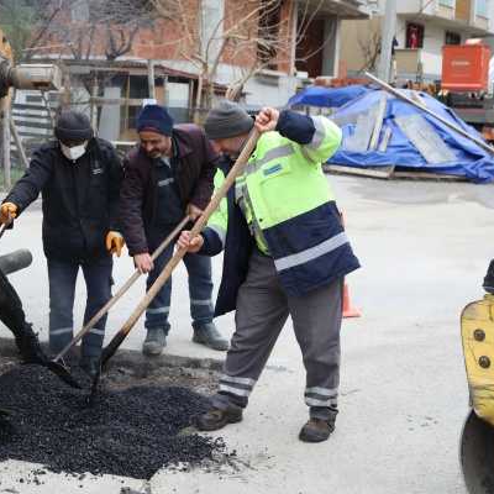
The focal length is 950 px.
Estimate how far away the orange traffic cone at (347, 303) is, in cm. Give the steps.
Edges: (345, 282), (345, 318)
True size ≈ 26.1 cm
Size in the image = 318 - 282 = 36 px
Depth = focal length · true size / size in the image = 950 · 26.1 / 36 = 688.8 cm
